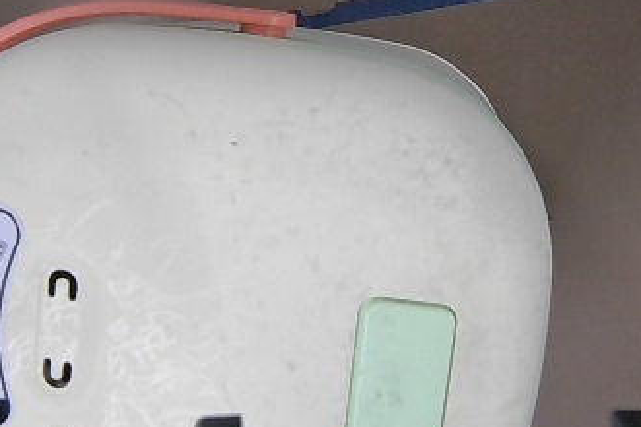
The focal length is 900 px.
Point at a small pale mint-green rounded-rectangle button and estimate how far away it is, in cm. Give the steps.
Location: (403, 352)
Opposite edges: (353, 374), (447, 386)
Size in the image = sqrt((447 - 353)^2 + (386 - 374)^2) = 95 px
Actual size: about 2.5 cm
Depth = focal length * actual size / size in the image = 900 * 2.5 / 95 = 23.7 cm
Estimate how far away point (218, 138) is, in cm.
23.7
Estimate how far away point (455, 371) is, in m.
0.240
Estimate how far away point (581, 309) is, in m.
0.421
